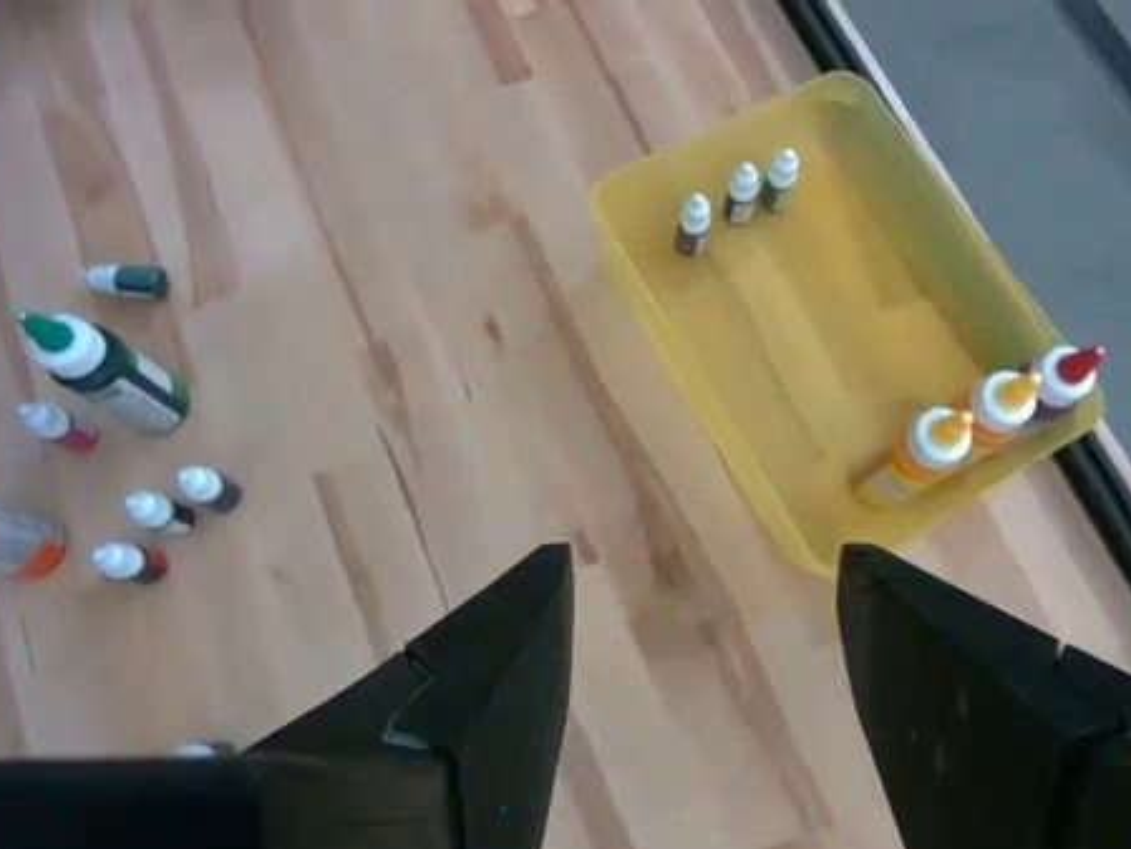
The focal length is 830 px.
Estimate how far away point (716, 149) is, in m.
0.484
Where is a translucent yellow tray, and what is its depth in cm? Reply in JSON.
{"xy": [847, 306], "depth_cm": 51.5}
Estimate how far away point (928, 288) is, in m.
0.517
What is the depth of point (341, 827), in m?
0.041
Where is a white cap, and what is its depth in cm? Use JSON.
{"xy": [696, 210], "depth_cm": 48.2}
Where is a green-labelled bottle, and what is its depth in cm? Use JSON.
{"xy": [91, 364], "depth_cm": 39.3}
